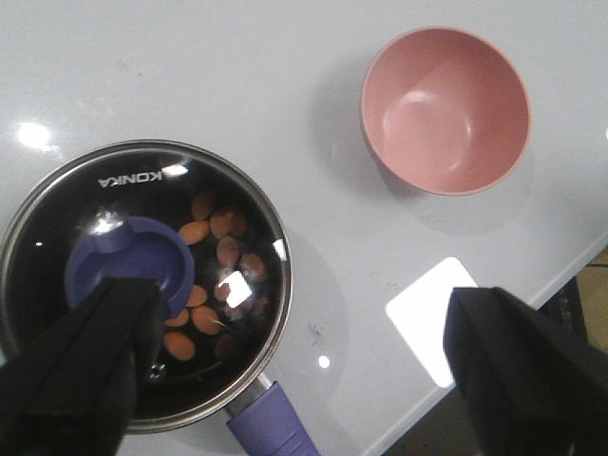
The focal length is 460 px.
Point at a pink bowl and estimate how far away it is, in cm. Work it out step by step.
Location: (446, 109)
Edge pixels: (445, 28), (445, 194)
Size in the image = 194 - 28 = 166 px
True size ≈ 13.3 cm
Distance from the camera = focal length × true size / size in the image = 460 × 13.3 / 166 = 36.9 cm
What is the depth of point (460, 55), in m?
0.388
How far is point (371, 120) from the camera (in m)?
0.378
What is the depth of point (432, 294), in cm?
38.6
